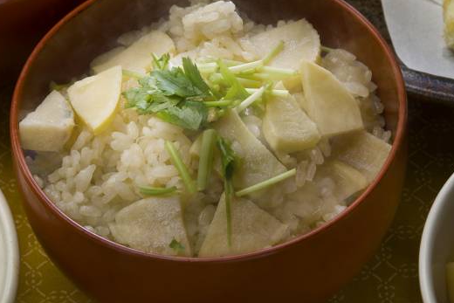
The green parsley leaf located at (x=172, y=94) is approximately 2.5 centimeters in width.
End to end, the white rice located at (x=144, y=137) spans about 10.8 centimeters.
